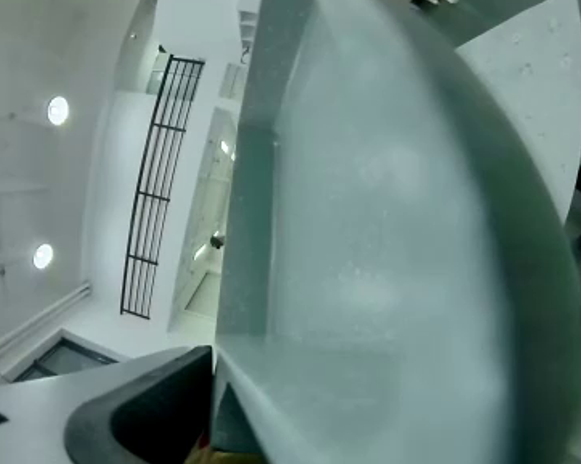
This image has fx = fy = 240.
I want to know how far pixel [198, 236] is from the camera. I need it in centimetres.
616.6
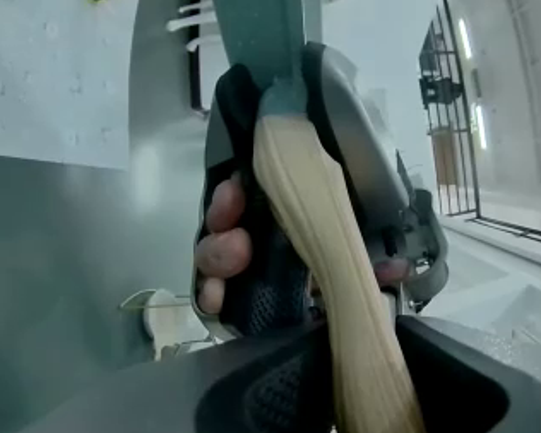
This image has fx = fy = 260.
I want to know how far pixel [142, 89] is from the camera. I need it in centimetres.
180.5
